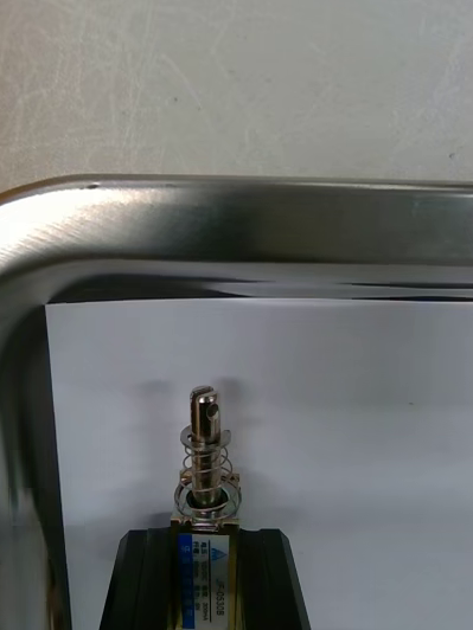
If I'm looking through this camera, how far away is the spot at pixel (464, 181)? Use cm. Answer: Roughly 10.3 centimeters.
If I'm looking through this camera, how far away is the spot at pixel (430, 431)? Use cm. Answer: Roughly 11.2 centimeters.
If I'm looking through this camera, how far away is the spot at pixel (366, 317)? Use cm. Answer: Roughly 10.4 centimeters.
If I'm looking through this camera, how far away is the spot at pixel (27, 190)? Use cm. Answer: Roughly 6.5 centimeters.
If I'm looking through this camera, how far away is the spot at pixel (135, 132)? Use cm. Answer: Roughly 9.3 centimeters.
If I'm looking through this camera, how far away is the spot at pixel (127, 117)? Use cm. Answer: Roughly 9.2 centimeters.
